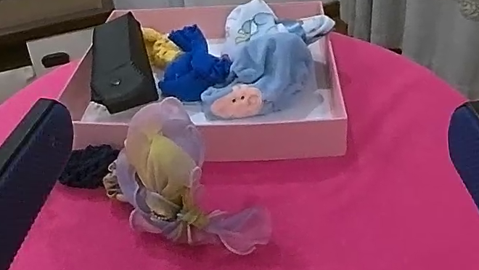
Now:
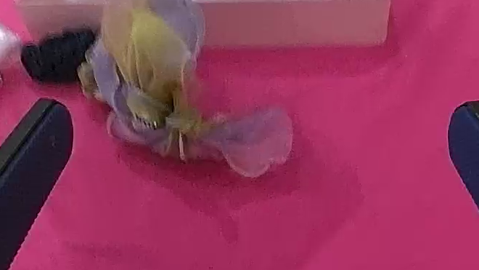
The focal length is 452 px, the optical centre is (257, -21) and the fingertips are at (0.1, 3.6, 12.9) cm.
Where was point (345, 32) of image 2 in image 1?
[313, 147]
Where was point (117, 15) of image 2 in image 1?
[136, 138]
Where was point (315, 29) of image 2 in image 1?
[289, 146]
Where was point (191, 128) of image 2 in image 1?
[196, 220]
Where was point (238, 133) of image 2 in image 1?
[231, 224]
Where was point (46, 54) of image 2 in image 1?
[73, 166]
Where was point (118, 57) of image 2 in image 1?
[138, 168]
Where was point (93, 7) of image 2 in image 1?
[111, 129]
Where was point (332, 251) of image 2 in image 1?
out of view
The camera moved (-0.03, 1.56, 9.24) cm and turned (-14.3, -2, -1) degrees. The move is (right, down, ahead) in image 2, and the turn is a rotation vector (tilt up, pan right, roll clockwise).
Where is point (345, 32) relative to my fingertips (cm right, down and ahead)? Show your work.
Same point in image 1: (313, 147)
Lens distortion: large, but it mostly cancels out here
Corrected for the turn = (313, 147) rotated by (14.3, 2, 1) degrees = (324, 29)
Shift in x = 324 − 345 = -21 px
Pixels from centre = 324 − 257 = 67 px
Depth = (focal length × move right − pixels from centre × move ahead) / shift = (452 × (-0.03) − 67 × 9.24) / (-21) = (-13.56 − 619.08) / (-21) = -632.64 / (-21) = 30.1 cm
Right of the camera ≈ 6.0 cm
Down from the camera ≈ 3.6 cm
From the fingertips = (right, down, depth) − fingertips = (6.0, 3.6, 30.1) − (0.1, 3.6, 12.9) = (5.9, 0.0, 17.2) cm
Between the fingers? no
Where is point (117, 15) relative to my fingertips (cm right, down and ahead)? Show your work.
Same point in image 1: (136, 138)
Lens distortion: too large to triangulate
Estimated depth ≈ 25.4 cm
Right of the camera ≈ -8.2 cm
Down from the camera ≈ 2.1 cm
From the fingertips = (right, down, depth) − fingertips = (-8.2, 2.1, 25.4) − (0.1, 3.6, 12.9) = (-8.3, -1.5, 12.5) cm
Between the fingers? no
